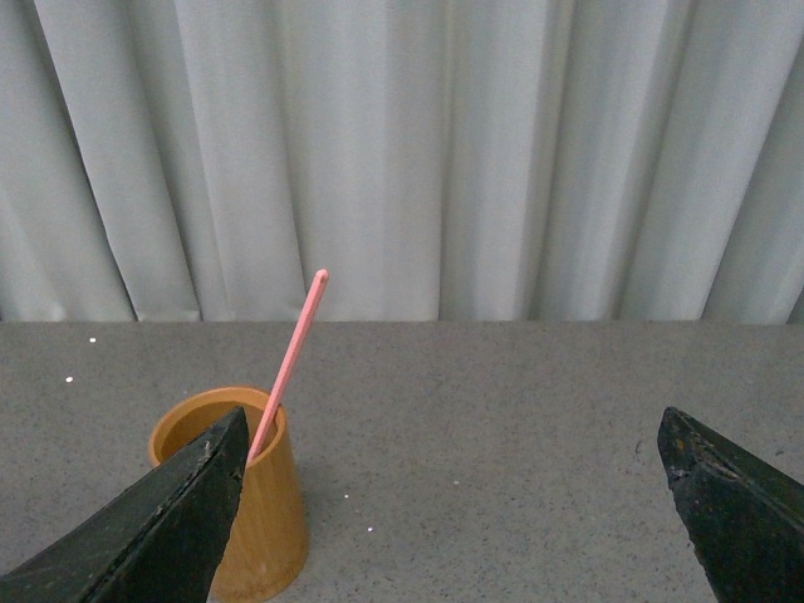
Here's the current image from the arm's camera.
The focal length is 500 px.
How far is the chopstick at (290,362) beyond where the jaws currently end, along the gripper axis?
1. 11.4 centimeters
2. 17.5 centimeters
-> 2
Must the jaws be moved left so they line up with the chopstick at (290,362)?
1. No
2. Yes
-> 2
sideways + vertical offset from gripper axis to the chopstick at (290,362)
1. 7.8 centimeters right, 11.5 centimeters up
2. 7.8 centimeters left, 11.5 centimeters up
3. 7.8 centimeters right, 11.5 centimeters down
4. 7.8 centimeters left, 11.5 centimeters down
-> 4
